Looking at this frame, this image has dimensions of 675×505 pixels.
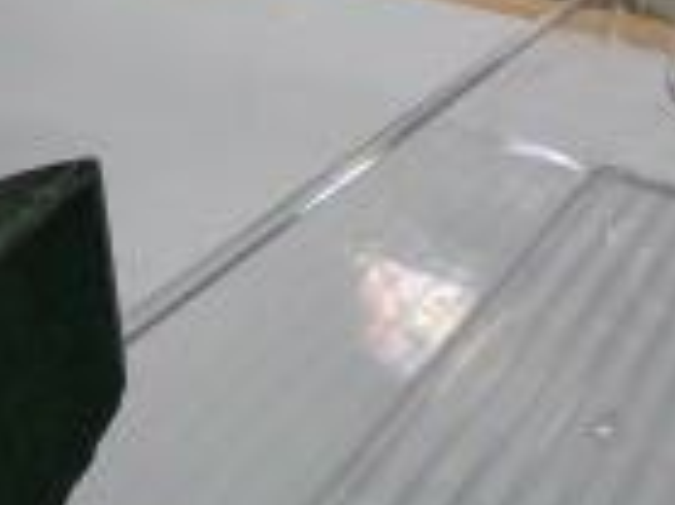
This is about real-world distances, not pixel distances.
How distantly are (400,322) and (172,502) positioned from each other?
74 millimetres

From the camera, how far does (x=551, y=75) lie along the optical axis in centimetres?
28.4

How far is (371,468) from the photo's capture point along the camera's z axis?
9.13 inches

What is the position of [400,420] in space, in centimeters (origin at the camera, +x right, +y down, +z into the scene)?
(1.5, 3.7, 24.4)

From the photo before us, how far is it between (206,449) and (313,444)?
3.6 centimetres

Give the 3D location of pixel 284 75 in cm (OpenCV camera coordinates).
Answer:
(-1.9, -6.9, 41.1)

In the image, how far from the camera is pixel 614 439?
9.33 inches

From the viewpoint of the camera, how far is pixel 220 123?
0.37 meters

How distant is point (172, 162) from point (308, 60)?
0.313 feet

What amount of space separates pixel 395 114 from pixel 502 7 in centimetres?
18.6

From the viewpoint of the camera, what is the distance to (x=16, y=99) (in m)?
0.39

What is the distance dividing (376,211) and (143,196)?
0.13 meters

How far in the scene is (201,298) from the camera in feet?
0.57

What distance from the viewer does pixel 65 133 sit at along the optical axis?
0.37 metres

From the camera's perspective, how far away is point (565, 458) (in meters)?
0.23

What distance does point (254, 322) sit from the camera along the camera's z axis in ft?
0.63

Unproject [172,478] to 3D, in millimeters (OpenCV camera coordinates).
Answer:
(-26, 37, 186)
